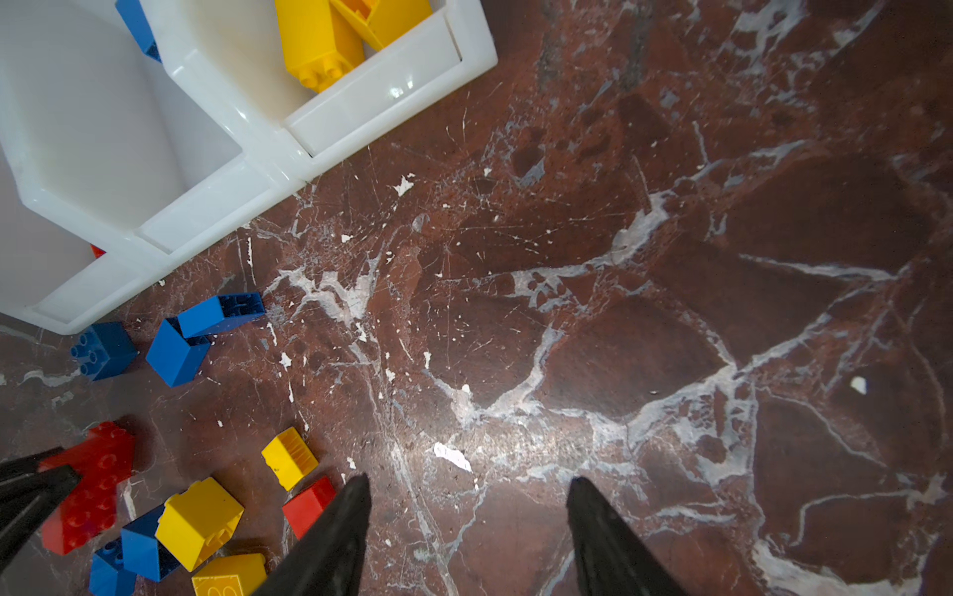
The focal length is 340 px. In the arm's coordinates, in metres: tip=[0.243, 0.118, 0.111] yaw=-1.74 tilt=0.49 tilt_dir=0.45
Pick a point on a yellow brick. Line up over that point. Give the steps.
Yellow brick: at (233, 576)
Spot straight below the gripper: (515, 379)
Error right in the picture ~ -0.195 m
Error up in the picture ~ -0.145 m
Picture right, in the arm's axes = (cos(yaw), sin(yaw)) = (cos(-1.74), sin(-1.74)) = (-0.168, -0.986)
Picture up, in the arm's axes = (-sin(yaw), cos(yaw)) = (0.986, -0.168)
Move = error right * picture right + error up * picture up = -0.195 * (-0.168, -0.986) + (-0.145) * (0.986, -0.168) = (-0.110, 0.217) m
Goal = tip + move = (0.243, 0.118) + (-0.110, 0.217) = (0.133, 0.335) m
Length of the move = sqrt((-0.110)**2 + 0.217**2) = 0.243 m
Lined up before the move (within 0.02 m)? 0.243 >= 0.02, so no
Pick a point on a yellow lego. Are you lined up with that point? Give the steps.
Yellow lego: at (200, 518)
Spot straight below the gripper: (515, 379)
Error right in the picture ~ -0.221 m
Error up in the picture ~ -0.107 m
Picture right, in the arm's axes = (cos(yaw), sin(yaw)) = (cos(-1.74), sin(-1.74)) = (-0.168, -0.986)
Picture up, in the arm's axes = (-sin(yaw), cos(yaw)) = (0.986, -0.168)
Move = error right * picture right + error up * picture up = -0.221 * (-0.168, -0.986) + (-0.107) * (0.986, -0.168) = (-0.068, 0.236) m
Goal = tip + move = (0.243, 0.118) + (-0.068, 0.236) = (0.175, 0.354) m
Length of the move = sqrt((-0.068)**2 + 0.236**2) = 0.246 m
Lined up (within 0.02 m)? 0.246 >= 0.02, so no
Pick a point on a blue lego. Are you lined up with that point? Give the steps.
Blue lego: at (104, 350)
Spot straight below the gripper: (515, 379)
Error right in the picture ~ -0.321 m
Error up in the picture ~ 0.001 m
Picture right, in the arm's axes = (cos(yaw), sin(yaw)) = (cos(-1.74), sin(-1.74)) = (-0.168, -0.986)
Picture up, in the arm's axes = (-sin(yaw), cos(yaw)) = (0.986, -0.168)
Move = error right * picture right + error up * picture up = -0.321 * (-0.168, -0.986) + 0.001 * (0.986, -0.168) = (0.055, 0.316) m
Goal = tip + move = (0.243, 0.118) + (0.055, 0.316) = (0.298, 0.434) m
Length of the move = sqrt(0.055**2 + 0.316**2) = 0.321 m
Lined up (within 0.02 m)? 0.321 >= 0.02, so no
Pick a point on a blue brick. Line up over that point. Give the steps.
Blue brick: at (230, 311)
Spot straight below the gripper: (515, 379)
Error right in the picture ~ -0.183 m
Error up in the picture ~ 0.034 m
Picture right, in the arm's axes = (cos(yaw), sin(yaw)) = (cos(-1.74), sin(-1.74)) = (-0.168, -0.986)
Picture up, in the arm's axes = (-sin(yaw), cos(yaw)) = (0.986, -0.168)
Move = error right * picture right + error up * picture up = -0.183 * (-0.168, -0.986) + 0.034 * (0.986, -0.168) = (0.064, 0.175) m
Goal = tip + move = (0.243, 0.118) + (0.064, 0.175) = (0.307, 0.293) m
Length of the move = sqrt(0.064**2 + 0.175**2) = 0.186 m
Lined up before the move (within 0.02 m)? 0.186 >= 0.02, so no
